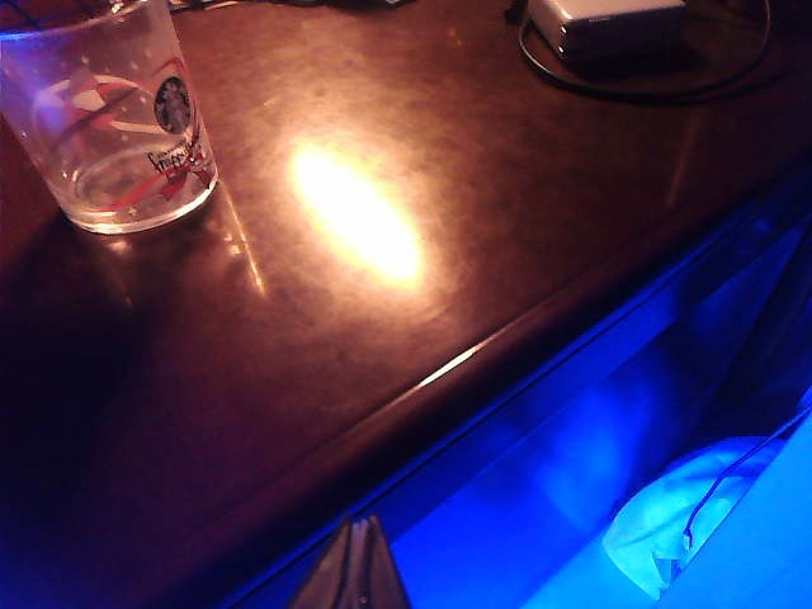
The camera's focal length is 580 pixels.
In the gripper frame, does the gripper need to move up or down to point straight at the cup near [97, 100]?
up

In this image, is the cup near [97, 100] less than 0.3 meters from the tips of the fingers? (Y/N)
Y

